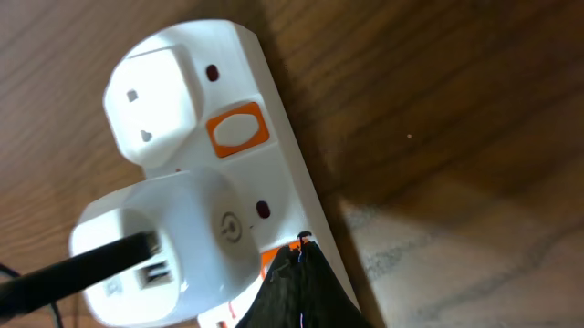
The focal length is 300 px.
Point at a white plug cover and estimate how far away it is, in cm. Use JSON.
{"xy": [149, 101], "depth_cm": 12.2}
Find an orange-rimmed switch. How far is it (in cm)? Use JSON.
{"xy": [238, 131], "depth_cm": 11.4}
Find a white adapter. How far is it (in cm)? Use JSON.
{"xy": [181, 205], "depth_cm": 8.9}
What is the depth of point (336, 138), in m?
0.122
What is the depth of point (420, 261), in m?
0.114
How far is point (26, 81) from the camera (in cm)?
20.9
